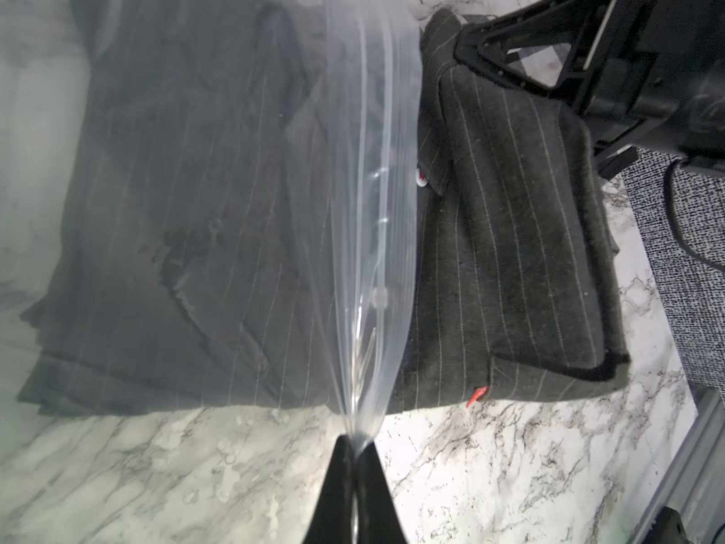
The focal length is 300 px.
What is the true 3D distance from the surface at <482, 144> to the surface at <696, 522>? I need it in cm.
Estimated: 52.5 cm.
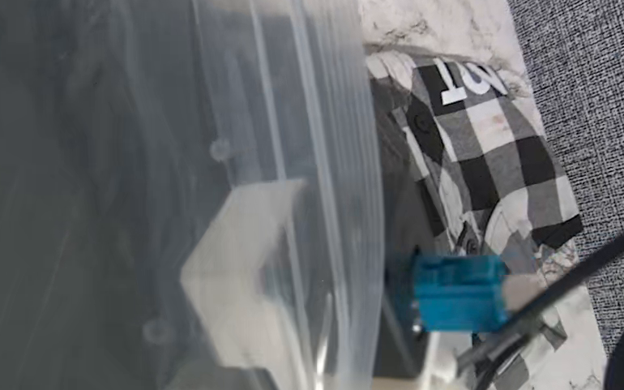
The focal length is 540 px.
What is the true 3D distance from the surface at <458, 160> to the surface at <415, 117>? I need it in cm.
Estimated: 5.0 cm.
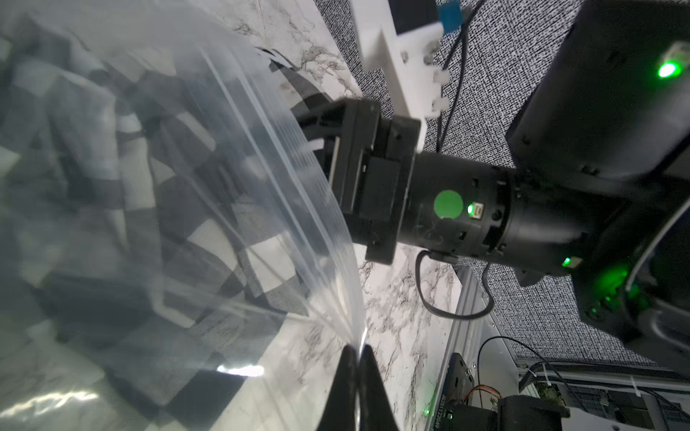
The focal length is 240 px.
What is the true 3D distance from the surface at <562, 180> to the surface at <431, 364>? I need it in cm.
Estimated: 34.8 cm.
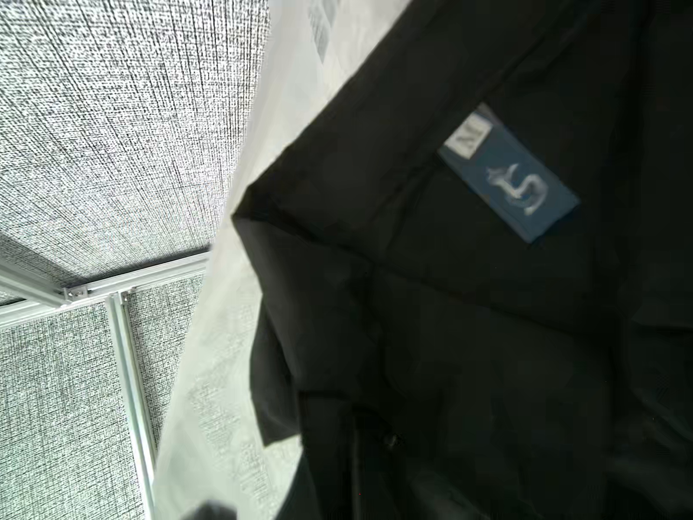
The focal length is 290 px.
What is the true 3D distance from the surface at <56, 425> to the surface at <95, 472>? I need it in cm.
Estimated: 11.5 cm.
